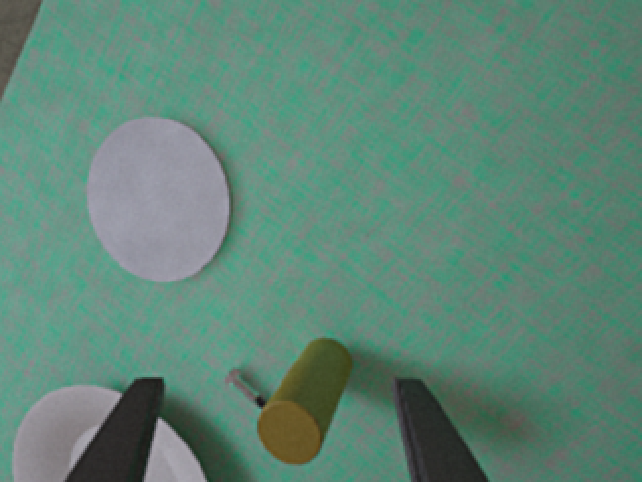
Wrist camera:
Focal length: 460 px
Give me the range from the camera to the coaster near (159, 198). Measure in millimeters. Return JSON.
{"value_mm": 241}
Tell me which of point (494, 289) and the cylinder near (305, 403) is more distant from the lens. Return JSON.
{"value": "point (494, 289)"}
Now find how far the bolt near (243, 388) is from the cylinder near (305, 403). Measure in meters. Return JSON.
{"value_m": 0.081}
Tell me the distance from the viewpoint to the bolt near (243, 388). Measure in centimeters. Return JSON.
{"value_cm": 24.5}
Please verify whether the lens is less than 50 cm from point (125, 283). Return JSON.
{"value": true}
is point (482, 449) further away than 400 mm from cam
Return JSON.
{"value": false}
